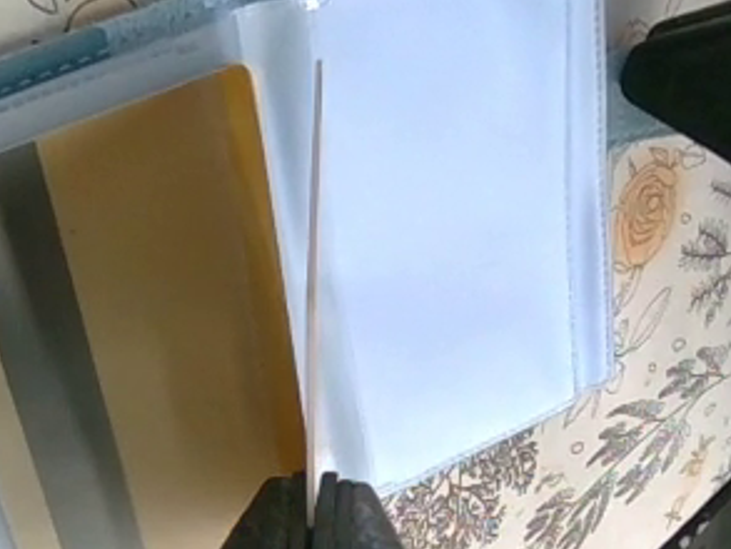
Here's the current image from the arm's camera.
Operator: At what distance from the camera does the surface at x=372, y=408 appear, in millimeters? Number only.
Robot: 193
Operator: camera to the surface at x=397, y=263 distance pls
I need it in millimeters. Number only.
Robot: 187
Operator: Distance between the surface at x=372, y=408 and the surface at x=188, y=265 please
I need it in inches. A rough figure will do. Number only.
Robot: 2
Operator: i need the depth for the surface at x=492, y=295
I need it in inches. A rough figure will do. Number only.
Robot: 8
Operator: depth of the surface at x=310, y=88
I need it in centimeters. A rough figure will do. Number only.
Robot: 17
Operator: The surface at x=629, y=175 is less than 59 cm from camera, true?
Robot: yep
